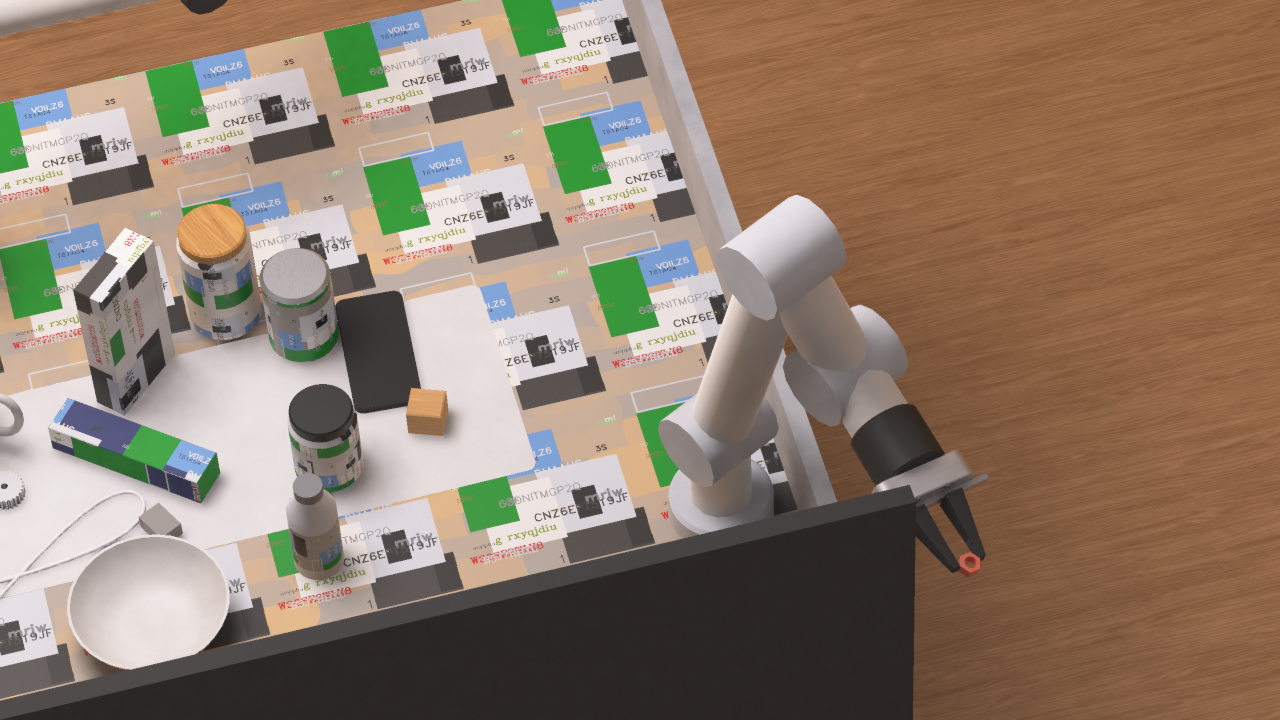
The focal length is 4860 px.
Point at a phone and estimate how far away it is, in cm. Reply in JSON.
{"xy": [377, 351], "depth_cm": 514.1}
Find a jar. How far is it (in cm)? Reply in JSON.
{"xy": [325, 436], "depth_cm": 496.3}
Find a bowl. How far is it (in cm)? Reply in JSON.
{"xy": [148, 601], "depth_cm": 496.6}
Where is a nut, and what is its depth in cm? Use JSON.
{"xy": [973, 560], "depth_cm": 462.3}
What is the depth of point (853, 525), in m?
4.43
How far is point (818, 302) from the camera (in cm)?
456.6
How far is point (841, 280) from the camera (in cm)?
606.0
